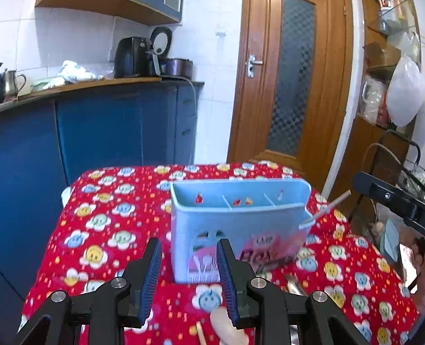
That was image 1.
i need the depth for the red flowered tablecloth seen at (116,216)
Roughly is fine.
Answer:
31 cm.
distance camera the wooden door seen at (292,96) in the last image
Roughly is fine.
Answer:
It's 137 cm away.
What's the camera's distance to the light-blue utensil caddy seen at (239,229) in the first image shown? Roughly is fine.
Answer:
The light-blue utensil caddy seen at (239,229) in the first image shown sits about 20 cm away.
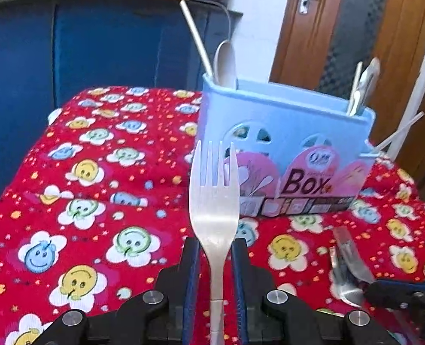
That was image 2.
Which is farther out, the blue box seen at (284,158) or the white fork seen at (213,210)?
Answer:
That's the blue box.
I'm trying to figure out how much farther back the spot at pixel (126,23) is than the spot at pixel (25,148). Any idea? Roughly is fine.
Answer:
The gap is 15 cm.
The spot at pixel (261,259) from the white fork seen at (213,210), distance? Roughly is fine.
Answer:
Roughly 9 cm.
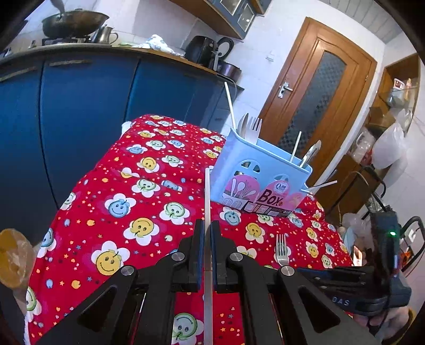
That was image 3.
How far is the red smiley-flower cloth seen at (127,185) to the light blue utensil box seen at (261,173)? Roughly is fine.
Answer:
My estimate is 19 cm.
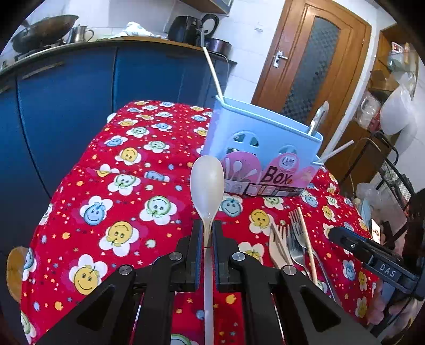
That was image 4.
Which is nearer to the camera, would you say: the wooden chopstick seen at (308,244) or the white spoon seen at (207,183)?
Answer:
The nearer one is the white spoon.
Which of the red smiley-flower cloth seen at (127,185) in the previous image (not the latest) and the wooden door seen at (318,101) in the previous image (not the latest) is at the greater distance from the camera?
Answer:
The wooden door is more distant.
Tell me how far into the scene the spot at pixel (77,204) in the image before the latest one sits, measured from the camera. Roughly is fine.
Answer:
Around 15 cm.
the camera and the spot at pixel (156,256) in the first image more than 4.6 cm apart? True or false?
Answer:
True
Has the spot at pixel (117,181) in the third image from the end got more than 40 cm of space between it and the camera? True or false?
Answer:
False
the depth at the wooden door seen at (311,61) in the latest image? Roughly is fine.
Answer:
About 92 cm from the camera.
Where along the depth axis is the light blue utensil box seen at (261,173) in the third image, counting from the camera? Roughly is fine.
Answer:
It's roughly 23 cm from the lens.
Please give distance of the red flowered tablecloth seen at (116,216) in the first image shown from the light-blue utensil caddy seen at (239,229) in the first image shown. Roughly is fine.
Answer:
It comes to 22 cm.
